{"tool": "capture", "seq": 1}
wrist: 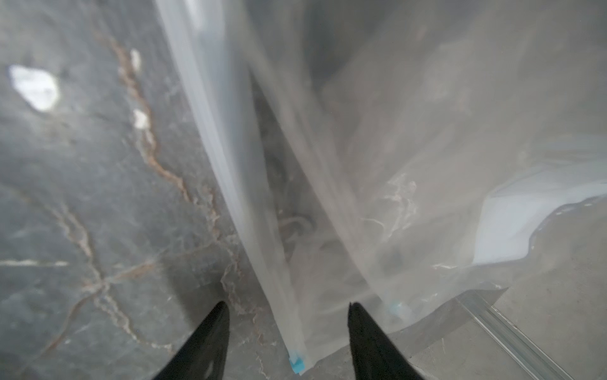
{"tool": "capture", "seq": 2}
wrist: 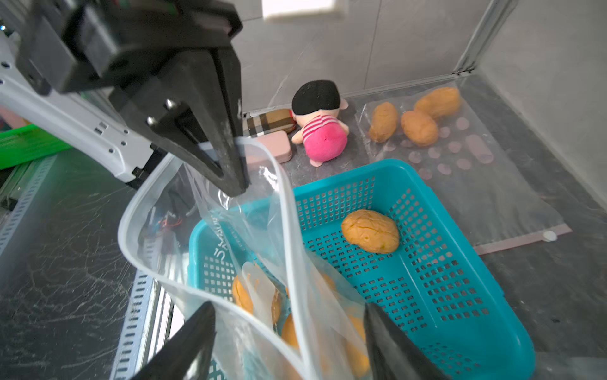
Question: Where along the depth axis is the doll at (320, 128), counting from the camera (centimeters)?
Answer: 44.1 centimetres

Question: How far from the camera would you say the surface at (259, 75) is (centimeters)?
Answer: 58.1 centimetres

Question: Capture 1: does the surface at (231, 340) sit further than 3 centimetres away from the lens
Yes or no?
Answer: yes

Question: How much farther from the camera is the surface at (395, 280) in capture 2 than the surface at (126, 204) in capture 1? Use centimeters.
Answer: 27.8 centimetres

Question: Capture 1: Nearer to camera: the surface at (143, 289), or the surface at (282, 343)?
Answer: the surface at (143, 289)

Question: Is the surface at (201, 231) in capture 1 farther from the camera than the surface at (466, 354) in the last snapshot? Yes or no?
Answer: no

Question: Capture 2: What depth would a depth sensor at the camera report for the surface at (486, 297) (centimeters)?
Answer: 23.3 centimetres

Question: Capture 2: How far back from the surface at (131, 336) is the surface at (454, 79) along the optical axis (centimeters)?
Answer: 20.6 centimetres

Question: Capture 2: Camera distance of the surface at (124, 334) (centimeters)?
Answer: 35.7 centimetres

